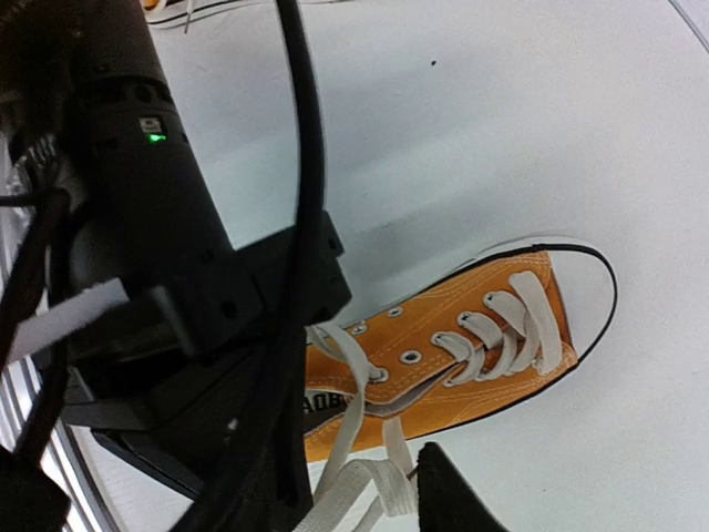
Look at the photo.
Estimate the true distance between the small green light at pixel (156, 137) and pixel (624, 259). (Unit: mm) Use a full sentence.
The small green light at pixel (156, 137) and pixel (624, 259) sit about 277 mm from each other.

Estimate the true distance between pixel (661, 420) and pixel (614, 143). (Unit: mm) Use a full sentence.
Pixel (661, 420) and pixel (614, 143) sit about 211 mm from each other.

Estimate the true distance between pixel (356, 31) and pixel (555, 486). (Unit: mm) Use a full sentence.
Pixel (356, 31) and pixel (555, 486) sit about 357 mm from each other.

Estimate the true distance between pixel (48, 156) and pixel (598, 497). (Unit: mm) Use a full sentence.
Pixel (48, 156) and pixel (598, 497) sit about 338 mm from each other.

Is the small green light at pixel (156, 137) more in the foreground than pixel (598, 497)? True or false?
true

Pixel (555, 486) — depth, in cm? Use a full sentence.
From where the picture was taken, pixel (555, 486) is about 20.1 cm away.

